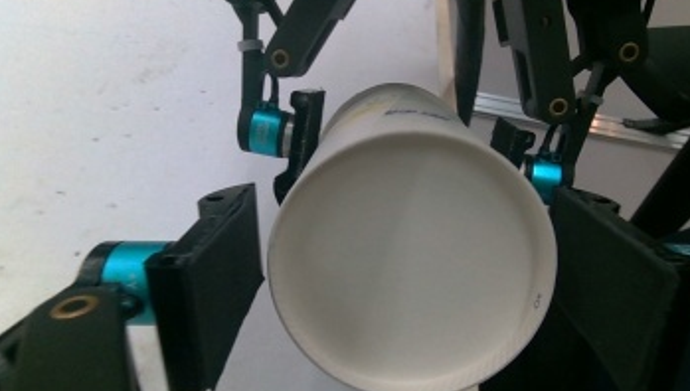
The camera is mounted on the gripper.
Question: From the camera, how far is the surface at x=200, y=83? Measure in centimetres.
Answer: Approximately 31.0 cm.

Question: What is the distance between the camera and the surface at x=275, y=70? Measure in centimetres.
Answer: About 13.1 cm.

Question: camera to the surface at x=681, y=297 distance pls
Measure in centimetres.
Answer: 6.6 cm, roughly.

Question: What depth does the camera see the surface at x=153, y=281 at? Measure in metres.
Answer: 0.071 m or so.

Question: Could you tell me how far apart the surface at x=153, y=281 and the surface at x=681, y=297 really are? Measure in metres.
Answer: 0.086 m or so.

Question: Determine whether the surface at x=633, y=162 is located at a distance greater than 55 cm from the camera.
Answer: Yes.

